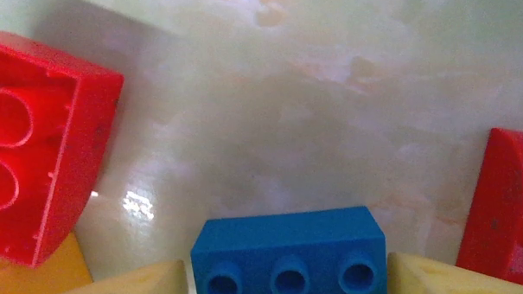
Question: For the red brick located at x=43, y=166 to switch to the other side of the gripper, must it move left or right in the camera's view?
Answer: Right.

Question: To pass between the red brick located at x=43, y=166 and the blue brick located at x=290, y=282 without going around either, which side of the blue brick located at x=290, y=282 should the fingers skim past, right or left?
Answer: Left.

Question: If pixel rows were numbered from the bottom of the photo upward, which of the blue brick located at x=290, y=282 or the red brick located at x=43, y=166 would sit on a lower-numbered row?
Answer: The blue brick.

